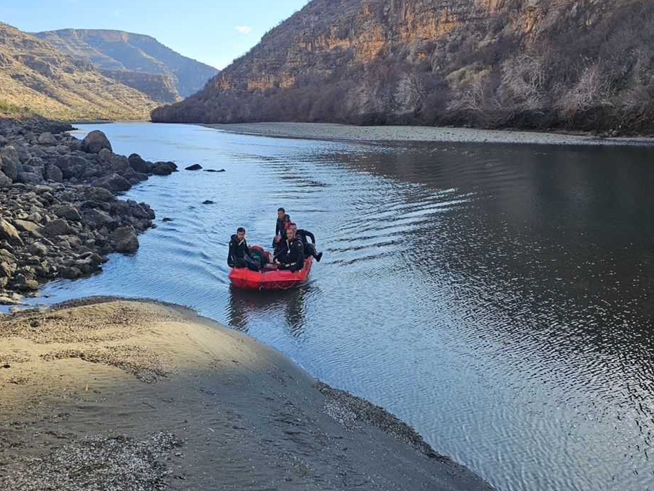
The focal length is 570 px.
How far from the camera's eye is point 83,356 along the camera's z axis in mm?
6235

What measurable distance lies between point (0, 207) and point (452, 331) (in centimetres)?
1119

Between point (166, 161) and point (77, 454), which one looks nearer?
point (77, 454)

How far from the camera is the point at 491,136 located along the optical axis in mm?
46154

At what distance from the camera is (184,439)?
15.5ft

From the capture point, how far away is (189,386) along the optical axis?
596 cm

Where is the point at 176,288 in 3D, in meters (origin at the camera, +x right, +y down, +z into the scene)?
(-3.22, 0.92, 12.38)

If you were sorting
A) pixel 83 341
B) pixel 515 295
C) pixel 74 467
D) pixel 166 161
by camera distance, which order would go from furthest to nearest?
pixel 166 161 → pixel 515 295 → pixel 83 341 → pixel 74 467

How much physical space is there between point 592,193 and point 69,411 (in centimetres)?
2062

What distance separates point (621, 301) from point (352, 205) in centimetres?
1217

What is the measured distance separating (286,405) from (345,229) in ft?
38.2

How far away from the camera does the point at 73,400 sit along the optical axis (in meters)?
5.11

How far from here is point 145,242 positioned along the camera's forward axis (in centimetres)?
1645

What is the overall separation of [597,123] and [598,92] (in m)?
2.71

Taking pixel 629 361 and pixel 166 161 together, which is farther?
pixel 166 161

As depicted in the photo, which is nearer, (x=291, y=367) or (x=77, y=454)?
(x=77, y=454)

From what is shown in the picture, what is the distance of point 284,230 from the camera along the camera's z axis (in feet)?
44.4

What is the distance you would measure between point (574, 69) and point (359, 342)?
47.6 meters

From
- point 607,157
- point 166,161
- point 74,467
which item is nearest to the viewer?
point 74,467

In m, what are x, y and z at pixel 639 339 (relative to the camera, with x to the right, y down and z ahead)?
(4.92, 1.48, 8.79)

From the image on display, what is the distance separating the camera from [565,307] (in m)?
10.3

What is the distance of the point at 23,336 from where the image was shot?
706cm

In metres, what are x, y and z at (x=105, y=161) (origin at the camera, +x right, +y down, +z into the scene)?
(-11.60, -4.42, 30.35)
